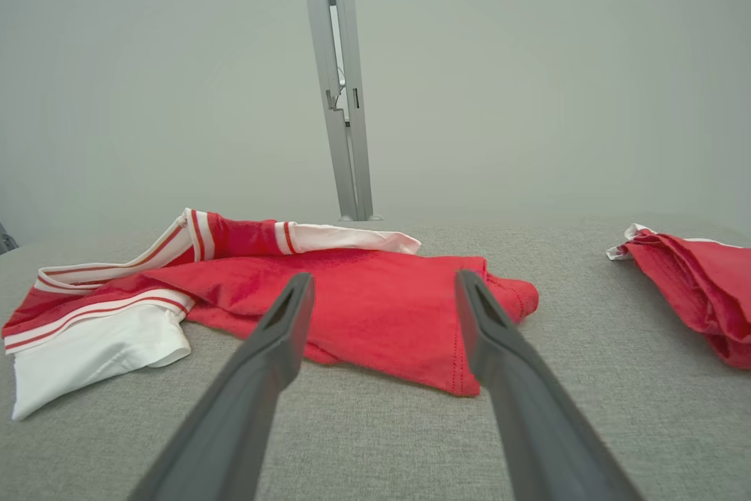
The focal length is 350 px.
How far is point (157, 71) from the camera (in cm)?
69.3
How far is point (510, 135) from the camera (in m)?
0.671
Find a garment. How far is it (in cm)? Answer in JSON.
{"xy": [91, 328], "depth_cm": 28.6}
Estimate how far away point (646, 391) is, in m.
0.220
